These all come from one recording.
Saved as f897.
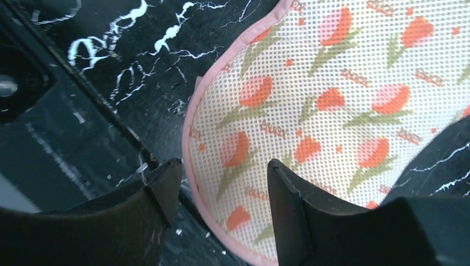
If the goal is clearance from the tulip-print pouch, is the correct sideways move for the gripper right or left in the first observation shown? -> Left
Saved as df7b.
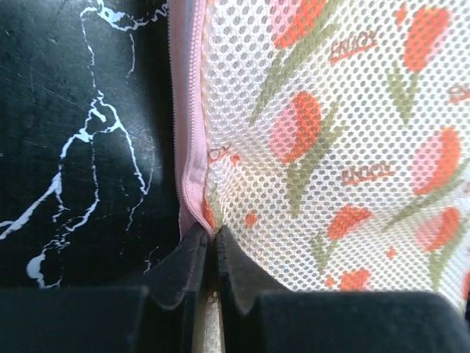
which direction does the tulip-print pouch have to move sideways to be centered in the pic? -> Left
